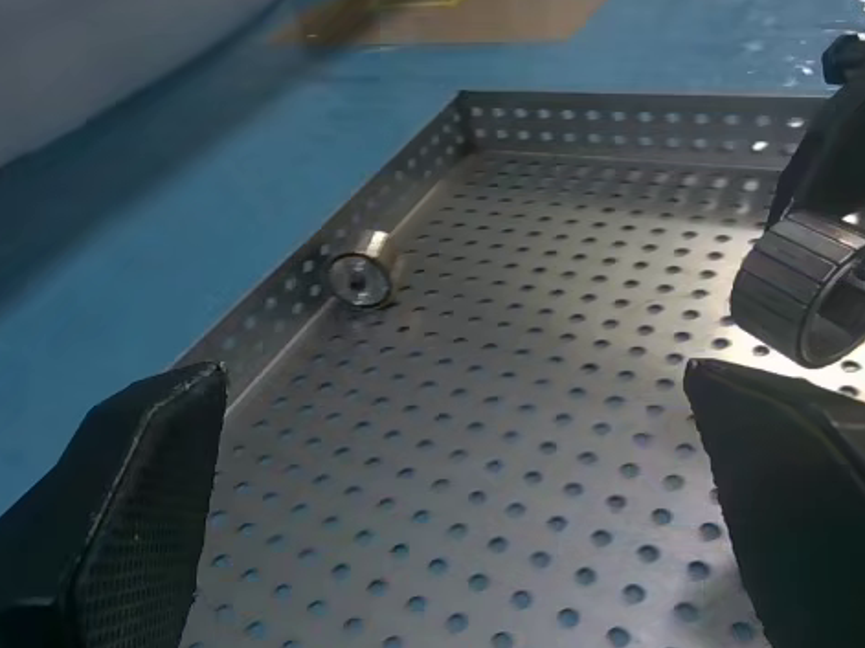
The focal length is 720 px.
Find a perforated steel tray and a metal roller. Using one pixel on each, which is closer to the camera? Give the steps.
Perforated steel tray: pixel (467, 555), depth ~ 24.0 cm
Metal roller: pixel (803, 300), depth ~ 19.2 cm
Comparison: 19.2 < 24.0
Closer to the camera: metal roller
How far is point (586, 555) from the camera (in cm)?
23.0
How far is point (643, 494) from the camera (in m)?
0.242
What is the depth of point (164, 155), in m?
0.586
